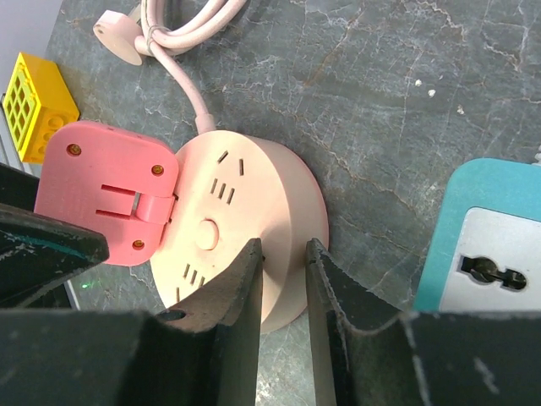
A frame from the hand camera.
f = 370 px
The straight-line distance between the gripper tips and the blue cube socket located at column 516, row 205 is 0.083 meters.
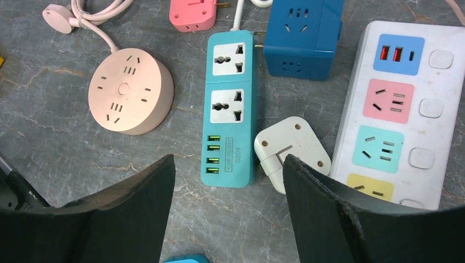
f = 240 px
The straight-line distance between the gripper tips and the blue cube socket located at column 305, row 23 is 0.132 meters.
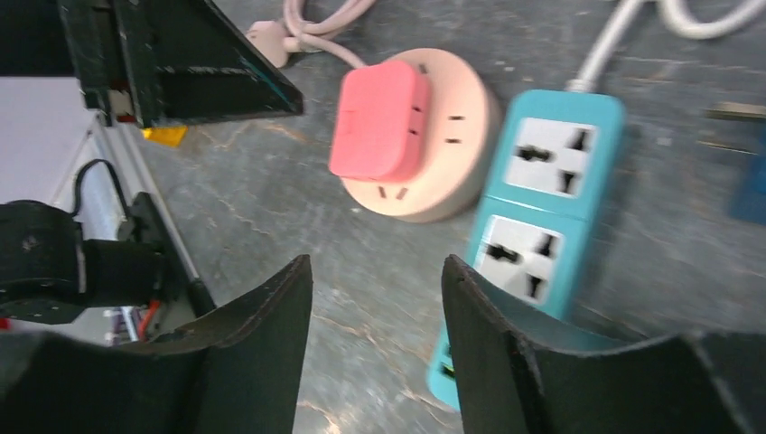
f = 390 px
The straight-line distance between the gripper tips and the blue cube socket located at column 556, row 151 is 0.098 meters.
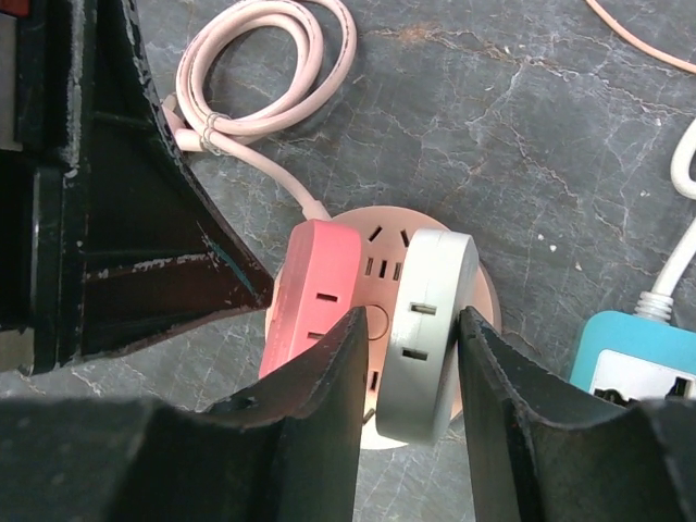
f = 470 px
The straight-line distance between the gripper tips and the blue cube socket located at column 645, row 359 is 0.084 meters.
